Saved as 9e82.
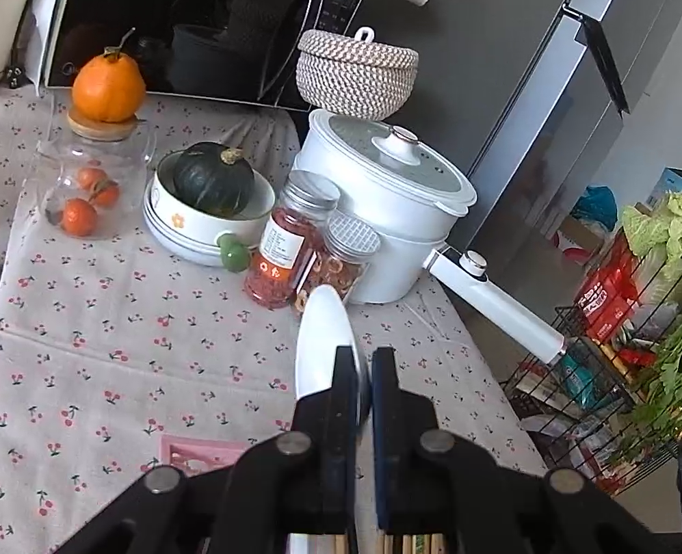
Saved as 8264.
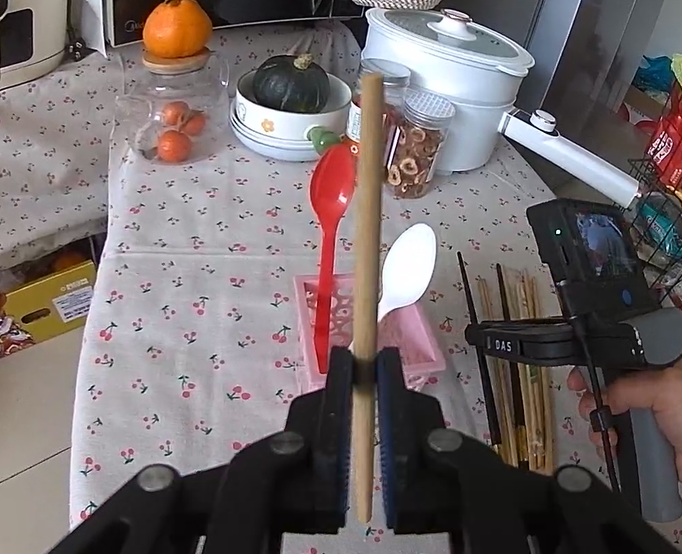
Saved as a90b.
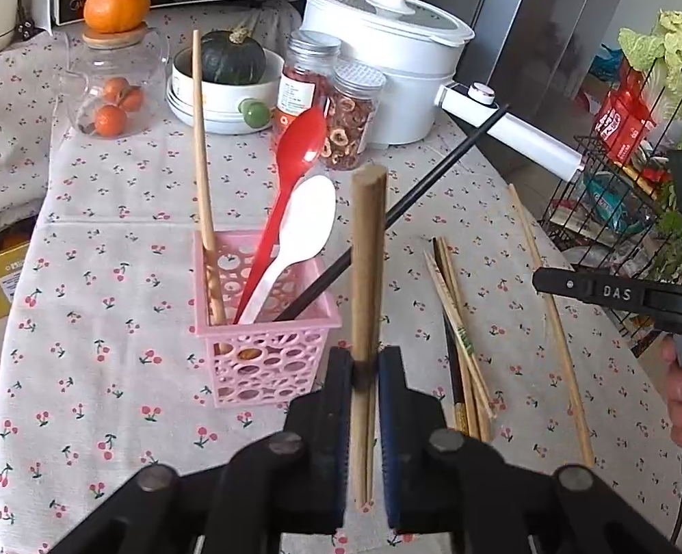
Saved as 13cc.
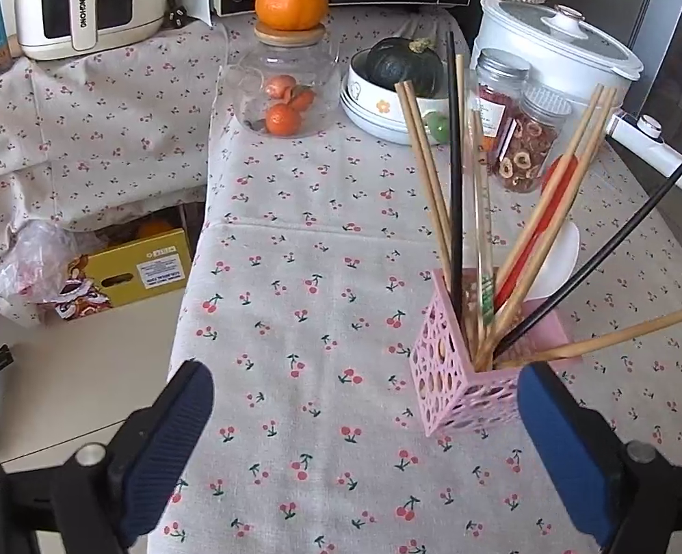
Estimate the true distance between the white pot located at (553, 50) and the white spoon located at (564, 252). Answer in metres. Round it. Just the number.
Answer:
0.29
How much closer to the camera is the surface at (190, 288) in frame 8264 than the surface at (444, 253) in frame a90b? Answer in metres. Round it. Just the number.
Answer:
0.07
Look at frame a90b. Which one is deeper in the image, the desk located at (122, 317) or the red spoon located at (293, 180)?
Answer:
desk
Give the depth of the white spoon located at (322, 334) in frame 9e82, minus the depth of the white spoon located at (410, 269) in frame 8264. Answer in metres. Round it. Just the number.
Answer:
-0.11
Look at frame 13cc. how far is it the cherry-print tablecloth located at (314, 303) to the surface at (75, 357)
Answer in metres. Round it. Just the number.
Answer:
0.51
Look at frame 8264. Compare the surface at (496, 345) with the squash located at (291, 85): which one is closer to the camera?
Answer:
surface at (496, 345)
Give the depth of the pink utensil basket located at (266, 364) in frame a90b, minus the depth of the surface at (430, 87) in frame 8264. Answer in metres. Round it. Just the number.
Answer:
-0.20
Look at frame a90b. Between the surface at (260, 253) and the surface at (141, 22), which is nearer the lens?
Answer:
surface at (260, 253)
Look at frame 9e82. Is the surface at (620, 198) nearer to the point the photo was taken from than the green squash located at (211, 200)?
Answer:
Nope
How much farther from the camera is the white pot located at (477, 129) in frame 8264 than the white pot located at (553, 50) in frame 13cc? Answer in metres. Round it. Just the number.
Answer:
0.12
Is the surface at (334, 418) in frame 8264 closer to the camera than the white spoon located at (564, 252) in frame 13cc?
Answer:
Yep
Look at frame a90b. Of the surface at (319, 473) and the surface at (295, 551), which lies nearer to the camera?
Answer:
surface at (319, 473)
